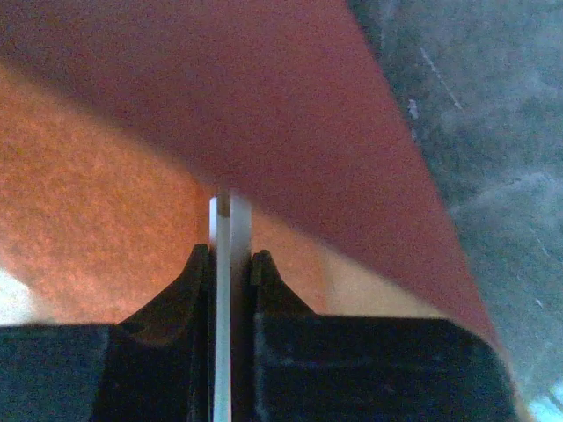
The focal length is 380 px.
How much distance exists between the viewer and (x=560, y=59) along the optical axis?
0.081 metres

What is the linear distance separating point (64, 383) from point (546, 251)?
11.6 cm

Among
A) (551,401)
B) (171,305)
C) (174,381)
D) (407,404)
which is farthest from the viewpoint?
(551,401)

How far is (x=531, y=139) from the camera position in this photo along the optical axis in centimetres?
9.6

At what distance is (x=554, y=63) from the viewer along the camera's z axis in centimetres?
8.2

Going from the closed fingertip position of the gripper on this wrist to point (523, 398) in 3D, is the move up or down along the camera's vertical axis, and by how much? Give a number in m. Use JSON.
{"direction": "down", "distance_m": 0.050}

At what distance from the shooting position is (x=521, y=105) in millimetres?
95

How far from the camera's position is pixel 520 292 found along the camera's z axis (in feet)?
0.402

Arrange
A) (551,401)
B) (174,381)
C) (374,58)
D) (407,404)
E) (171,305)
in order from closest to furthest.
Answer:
1. (407,404)
2. (174,381)
3. (171,305)
4. (551,401)
5. (374,58)

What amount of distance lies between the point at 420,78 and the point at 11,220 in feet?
0.595

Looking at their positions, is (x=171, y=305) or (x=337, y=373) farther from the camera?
(x=171, y=305)

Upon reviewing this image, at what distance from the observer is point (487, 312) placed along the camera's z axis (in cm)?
14.6

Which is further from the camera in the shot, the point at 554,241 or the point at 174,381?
the point at 554,241

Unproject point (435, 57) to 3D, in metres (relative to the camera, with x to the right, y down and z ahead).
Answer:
(0.047, -0.047, 0.118)

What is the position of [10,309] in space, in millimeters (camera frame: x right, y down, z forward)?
(-127, 46, 170)

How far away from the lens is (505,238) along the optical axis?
120 mm

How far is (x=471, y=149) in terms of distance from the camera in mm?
119

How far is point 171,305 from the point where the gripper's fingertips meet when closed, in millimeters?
63

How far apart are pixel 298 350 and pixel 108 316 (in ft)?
0.668

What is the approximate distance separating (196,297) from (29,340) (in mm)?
61

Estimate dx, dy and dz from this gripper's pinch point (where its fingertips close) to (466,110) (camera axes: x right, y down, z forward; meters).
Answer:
(0.070, -0.047, -0.035)

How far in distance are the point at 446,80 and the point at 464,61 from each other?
0.034 feet

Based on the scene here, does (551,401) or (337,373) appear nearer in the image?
(337,373)

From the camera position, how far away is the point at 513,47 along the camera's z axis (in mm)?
90

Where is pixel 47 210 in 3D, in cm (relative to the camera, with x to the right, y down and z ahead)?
(-11.4, 0.0, 17.8)

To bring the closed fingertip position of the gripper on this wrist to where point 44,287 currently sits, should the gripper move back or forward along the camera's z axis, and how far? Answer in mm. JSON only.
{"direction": "forward", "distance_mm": 30}
